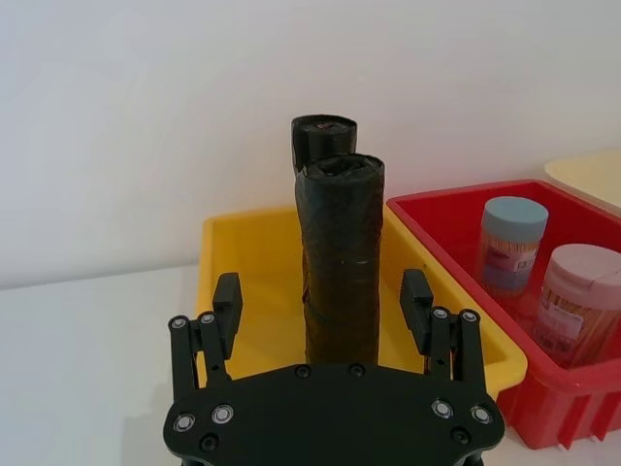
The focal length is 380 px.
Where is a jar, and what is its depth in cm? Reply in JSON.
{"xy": [514, 222], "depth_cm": 30.3}
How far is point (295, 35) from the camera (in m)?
0.331
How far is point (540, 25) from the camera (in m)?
0.385
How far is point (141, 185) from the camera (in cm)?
36.4
